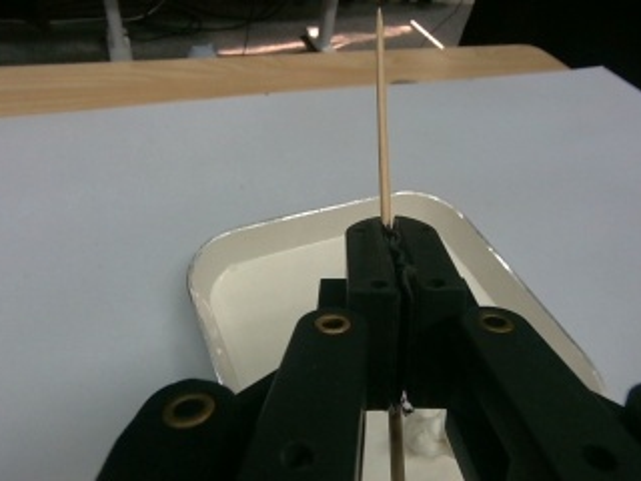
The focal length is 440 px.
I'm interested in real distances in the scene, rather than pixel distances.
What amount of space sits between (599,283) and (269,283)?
0.632 ft

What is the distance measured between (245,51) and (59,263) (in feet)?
5.458

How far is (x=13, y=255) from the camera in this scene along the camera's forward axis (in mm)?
207

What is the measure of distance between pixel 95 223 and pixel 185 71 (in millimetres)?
199

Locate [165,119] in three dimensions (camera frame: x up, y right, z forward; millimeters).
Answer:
(80, -102, 292)

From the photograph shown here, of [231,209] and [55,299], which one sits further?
[231,209]

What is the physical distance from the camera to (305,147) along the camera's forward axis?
29.3 centimetres

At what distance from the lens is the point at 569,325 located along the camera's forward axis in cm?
22.3

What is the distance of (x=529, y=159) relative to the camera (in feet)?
1.062

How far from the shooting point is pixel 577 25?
0.976 meters

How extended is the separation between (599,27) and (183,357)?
3.693 ft

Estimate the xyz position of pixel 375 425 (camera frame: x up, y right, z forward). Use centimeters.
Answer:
(-7.4, 2.2, 17.3)

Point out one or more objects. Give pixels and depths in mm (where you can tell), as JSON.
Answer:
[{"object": "tray", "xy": [223, 263], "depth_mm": 210}, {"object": "skewer", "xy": [383, 121]}]

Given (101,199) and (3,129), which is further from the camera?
(3,129)

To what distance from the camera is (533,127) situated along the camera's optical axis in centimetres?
35.7

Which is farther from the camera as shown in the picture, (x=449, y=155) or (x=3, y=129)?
(x=449, y=155)

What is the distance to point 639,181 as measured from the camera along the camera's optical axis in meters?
0.327

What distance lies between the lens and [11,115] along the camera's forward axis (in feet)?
0.993
